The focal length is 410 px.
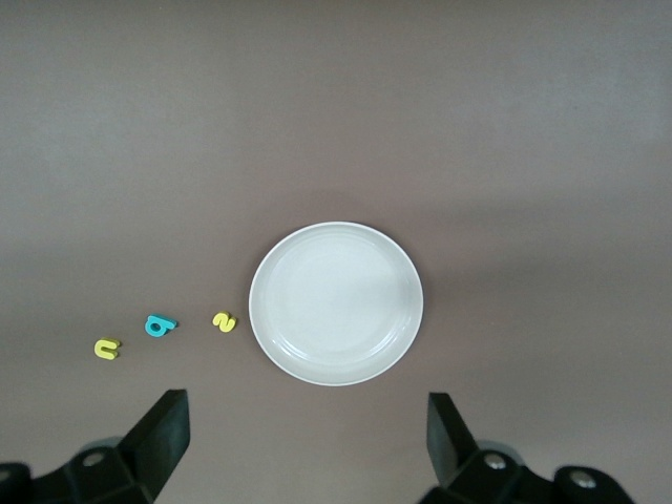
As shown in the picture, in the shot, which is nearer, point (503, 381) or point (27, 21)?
point (27, 21)

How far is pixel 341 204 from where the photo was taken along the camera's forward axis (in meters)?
0.460

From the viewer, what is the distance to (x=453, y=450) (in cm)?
11.5

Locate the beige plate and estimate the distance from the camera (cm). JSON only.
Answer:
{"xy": [336, 302], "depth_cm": 48.3}

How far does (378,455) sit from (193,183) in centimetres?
41.4

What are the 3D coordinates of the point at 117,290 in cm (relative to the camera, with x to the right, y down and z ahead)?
(-25.8, 4.3, 47.0)

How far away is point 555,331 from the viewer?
0.507 m

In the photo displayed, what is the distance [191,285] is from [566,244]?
446 mm

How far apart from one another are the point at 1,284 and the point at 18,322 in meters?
0.049

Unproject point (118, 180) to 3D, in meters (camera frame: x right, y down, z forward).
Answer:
(-0.242, -0.081, 0.443)

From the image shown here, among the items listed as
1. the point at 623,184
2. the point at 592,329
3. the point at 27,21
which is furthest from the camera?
the point at 592,329

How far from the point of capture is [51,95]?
0.421 metres

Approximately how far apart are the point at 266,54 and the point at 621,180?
425 millimetres

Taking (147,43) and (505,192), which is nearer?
(147,43)

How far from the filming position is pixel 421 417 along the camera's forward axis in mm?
525

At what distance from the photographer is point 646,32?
0.434m

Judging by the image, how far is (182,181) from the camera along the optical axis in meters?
0.446

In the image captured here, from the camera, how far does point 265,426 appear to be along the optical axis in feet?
1.701
